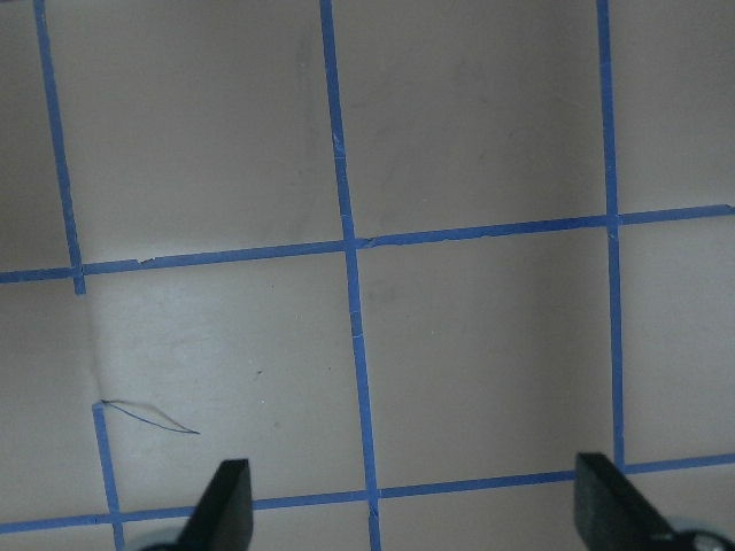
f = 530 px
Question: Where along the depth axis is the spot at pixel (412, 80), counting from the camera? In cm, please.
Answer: approximately 46.3 centimetres

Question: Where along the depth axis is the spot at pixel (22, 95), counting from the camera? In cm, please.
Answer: approximately 45.8 centimetres

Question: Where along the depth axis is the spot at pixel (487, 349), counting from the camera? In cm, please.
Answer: approximately 49.4 centimetres

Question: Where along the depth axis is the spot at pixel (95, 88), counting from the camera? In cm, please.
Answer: approximately 45.8 centimetres

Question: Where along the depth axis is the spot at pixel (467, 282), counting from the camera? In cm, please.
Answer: approximately 48.5 centimetres

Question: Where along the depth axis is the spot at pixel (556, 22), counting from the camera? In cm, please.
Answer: approximately 45.9 centimetres

